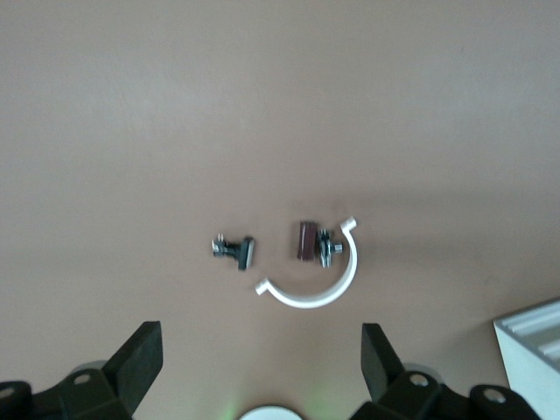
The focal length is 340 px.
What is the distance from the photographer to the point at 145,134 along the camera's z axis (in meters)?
0.521

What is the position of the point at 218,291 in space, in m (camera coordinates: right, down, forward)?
(-0.110, 0.133, 0.578)

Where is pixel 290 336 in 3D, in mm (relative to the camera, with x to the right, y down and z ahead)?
(13, 218, 600)

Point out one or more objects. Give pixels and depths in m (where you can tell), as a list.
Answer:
- white C-shaped ring [329, 296]
- black clip [237, 250]: 0.539 m

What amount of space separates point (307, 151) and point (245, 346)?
0.355 meters

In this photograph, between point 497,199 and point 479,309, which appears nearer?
point 497,199

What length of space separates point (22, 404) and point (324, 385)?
0.609 metres

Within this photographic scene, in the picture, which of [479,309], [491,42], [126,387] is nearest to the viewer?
[126,387]

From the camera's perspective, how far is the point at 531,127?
0.539 m

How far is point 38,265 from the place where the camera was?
1.831 ft

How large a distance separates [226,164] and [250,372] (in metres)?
0.375

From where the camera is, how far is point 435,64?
0.513 m

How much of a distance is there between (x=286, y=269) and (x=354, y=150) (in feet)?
0.739

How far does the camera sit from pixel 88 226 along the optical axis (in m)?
0.548

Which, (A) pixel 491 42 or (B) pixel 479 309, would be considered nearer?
(A) pixel 491 42

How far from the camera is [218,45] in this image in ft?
1.633

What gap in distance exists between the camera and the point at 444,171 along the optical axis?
549mm

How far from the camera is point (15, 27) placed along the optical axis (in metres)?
0.484
